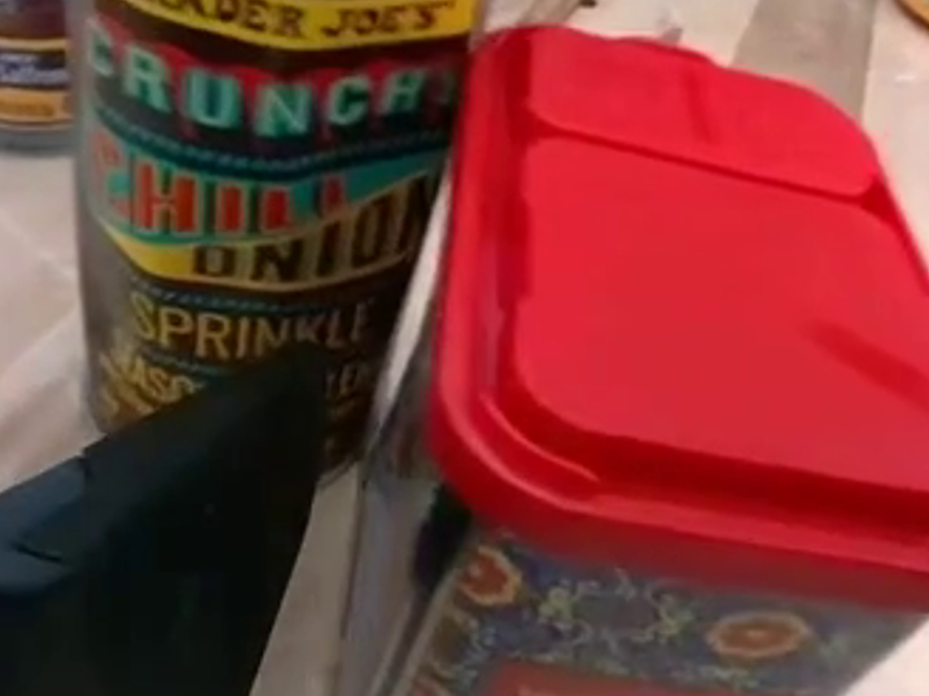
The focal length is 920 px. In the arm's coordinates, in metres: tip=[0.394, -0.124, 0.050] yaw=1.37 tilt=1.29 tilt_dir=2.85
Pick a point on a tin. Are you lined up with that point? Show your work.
Tin: at (703, 323)
Going straight down, the gripper lands at: (584, 389)
Offset right in the image ~ -0.005 m (as if seen from straight overhead; perspective puts the point's pixel right of the landing spot)
Offset up in the image ~ -0.025 m (as if seen from straight overhead; perspective puts the point's pixel above the landing spot)
Image right, in the arm's axes = (cos(yaw), sin(yaw)) = (cos(1.37), sin(1.37)) = (0.199, 0.980)
Image up, in the arm's axes = (-sin(yaw), cos(yaw)) = (-0.980, 0.199)
Move = offset right * image right + offset up * image up = -0.005 * (0.199, 0.980) + (-0.025) * (-0.980, 0.199) = (0.024, -0.010) m
New position = tip + move = (0.394, -0.124) + (0.024, -0.010) = (0.418, -0.134) m
Distance to move = sqrt(0.024**2 + (-0.010)**2) = 0.026 m
Lined up (within 0.02 m)? 0.026 >= 0.02, so no
